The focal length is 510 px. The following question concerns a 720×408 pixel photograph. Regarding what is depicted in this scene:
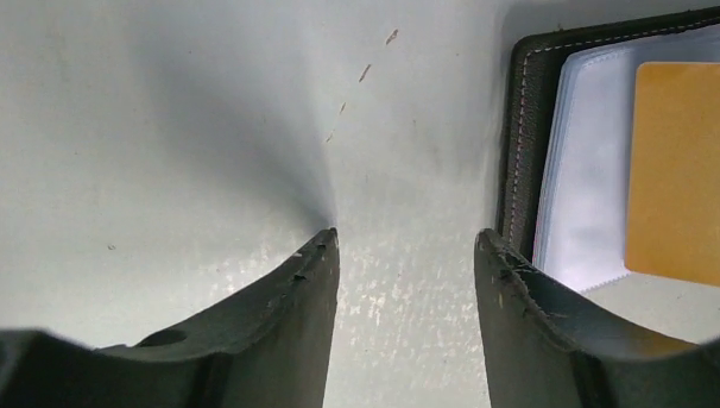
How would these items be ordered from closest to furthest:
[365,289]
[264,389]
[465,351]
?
[264,389], [365,289], [465,351]

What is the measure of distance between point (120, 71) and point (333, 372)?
127 millimetres

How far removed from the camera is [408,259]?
6.64 inches

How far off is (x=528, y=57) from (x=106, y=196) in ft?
0.370

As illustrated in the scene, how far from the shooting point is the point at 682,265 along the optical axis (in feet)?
0.526

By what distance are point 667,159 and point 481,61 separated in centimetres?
6.5

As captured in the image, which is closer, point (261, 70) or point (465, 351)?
point (261, 70)

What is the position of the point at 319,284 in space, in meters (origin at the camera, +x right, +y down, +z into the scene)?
(-0.009, 0.017, 0.113)

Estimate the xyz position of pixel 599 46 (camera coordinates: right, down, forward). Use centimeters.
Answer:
(6.5, -4.3, 13.2)

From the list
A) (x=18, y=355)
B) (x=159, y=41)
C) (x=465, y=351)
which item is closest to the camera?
(x=18, y=355)

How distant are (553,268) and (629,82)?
6.8 centimetres

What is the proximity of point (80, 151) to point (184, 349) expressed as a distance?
7.4cm

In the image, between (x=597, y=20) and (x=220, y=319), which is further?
(x=597, y=20)

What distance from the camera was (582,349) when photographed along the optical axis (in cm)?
6.4

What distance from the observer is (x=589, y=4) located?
0.129m

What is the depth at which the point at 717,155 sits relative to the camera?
135 mm

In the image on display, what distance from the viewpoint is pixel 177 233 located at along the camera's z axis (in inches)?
5.63

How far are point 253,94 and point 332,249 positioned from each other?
4.3 cm

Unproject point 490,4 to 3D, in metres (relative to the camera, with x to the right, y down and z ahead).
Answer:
(0.033, -0.050, 0.124)

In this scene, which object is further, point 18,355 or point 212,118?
point 212,118

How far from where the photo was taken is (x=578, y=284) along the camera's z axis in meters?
0.183

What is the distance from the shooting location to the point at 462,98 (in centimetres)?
13.7

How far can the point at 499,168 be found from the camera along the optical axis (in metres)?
0.155
